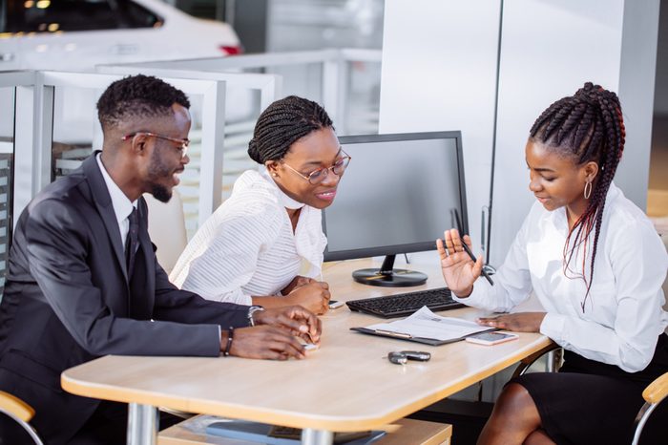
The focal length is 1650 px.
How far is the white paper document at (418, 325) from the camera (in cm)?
405.5
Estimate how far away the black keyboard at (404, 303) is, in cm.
449.5
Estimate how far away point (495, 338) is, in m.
3.939
